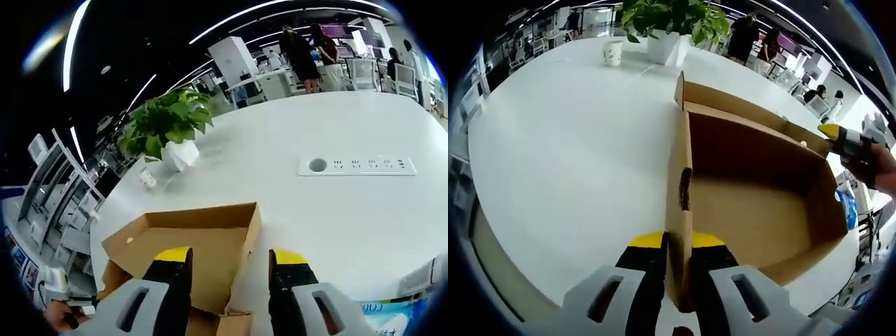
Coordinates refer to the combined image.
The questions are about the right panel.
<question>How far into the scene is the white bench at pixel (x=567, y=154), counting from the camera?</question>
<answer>Approx. 17.4 cm.</answer>
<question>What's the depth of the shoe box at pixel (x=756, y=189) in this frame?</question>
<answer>Approx. 19.9 cm.</answer>
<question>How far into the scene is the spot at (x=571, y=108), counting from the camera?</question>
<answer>Approx. 22.6 cm.</answer>
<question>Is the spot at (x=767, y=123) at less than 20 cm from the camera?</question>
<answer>No.</answer>
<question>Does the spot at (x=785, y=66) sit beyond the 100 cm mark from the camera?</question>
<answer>Yes.</answer>
